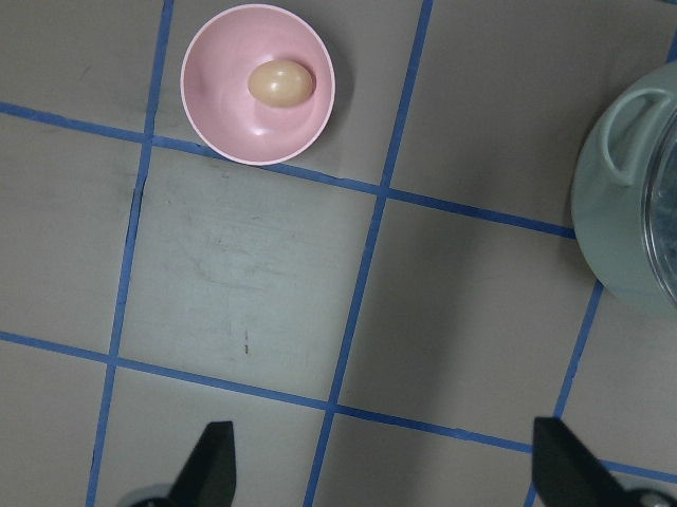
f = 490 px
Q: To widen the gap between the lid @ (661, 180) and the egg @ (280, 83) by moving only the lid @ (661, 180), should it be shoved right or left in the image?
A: right
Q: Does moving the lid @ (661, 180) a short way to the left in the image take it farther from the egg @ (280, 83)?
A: no
